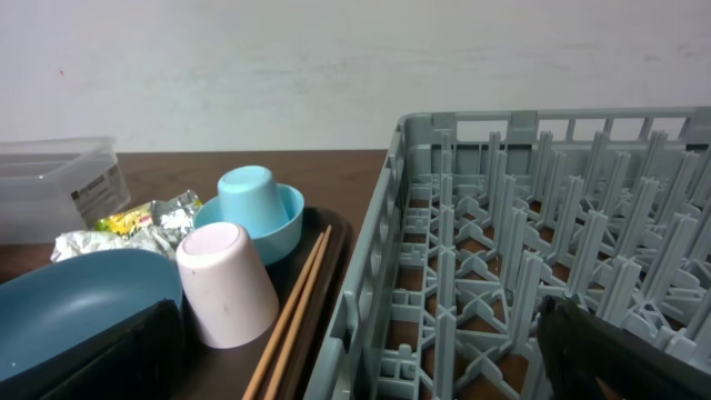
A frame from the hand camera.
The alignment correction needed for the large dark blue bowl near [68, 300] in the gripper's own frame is 10.5 inches left and 6.1 inches down.
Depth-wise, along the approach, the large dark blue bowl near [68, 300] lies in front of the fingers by 7.5 inches.
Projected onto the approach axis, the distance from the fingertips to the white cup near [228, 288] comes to 5.7 inches.
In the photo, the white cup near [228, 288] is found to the left of the gripper.
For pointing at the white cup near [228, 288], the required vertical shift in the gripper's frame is down.
